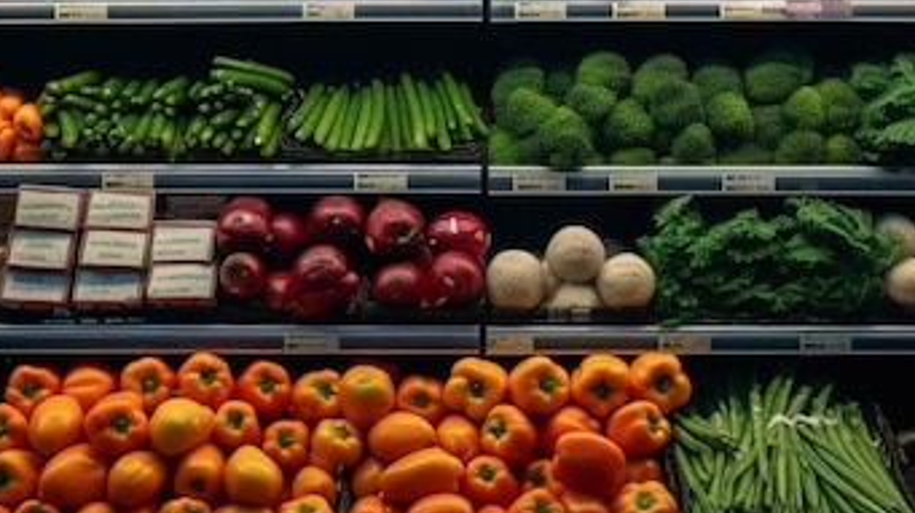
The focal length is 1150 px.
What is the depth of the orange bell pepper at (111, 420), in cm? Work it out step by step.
Endpoints: (115, 391), (115, 456)
Real size ≈ 18.2 cm
Size in the image = 456 - 391 = 65 px
Distance from the camera = focal length × real size / size in the image = 1150 × 18.2 / 65 = 322.0 cm
